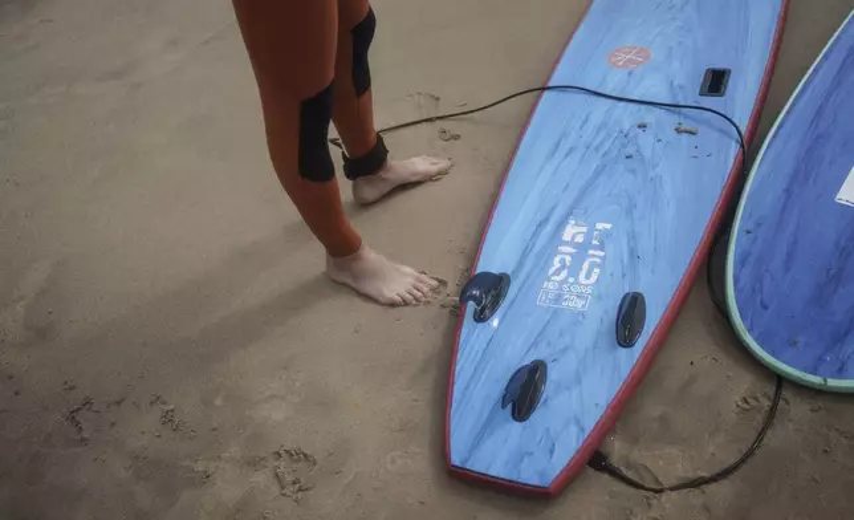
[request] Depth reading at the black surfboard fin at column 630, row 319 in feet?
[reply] It's about 7.6 feet away.
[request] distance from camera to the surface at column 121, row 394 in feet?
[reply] The depth is 8.3 feet.
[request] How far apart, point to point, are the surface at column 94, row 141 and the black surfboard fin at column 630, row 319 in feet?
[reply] roughly 6.0 feet
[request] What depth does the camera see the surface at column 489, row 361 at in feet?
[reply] Approximately 7.7 feet.
